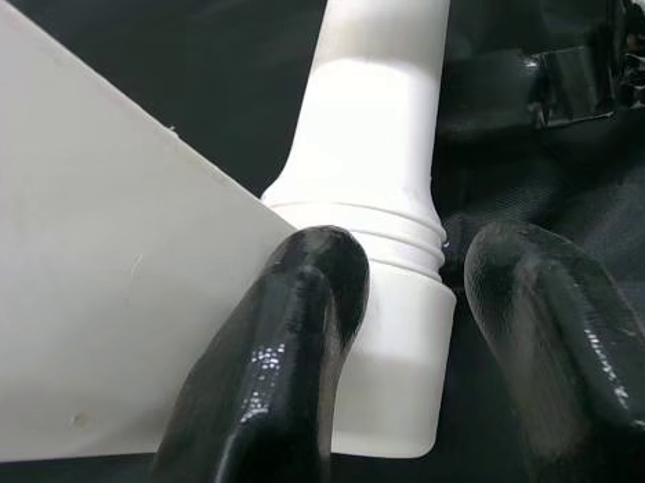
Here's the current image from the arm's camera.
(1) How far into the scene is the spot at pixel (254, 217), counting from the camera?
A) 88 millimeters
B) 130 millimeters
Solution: A)
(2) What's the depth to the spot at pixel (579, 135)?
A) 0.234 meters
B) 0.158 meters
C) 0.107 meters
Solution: B)
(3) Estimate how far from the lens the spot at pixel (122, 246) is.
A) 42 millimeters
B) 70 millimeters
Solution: B)
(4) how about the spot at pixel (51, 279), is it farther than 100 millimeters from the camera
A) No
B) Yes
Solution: A)
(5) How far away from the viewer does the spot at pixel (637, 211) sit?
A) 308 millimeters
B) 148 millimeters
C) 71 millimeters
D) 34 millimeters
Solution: B)
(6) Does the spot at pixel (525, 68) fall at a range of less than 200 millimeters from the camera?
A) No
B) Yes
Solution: B)
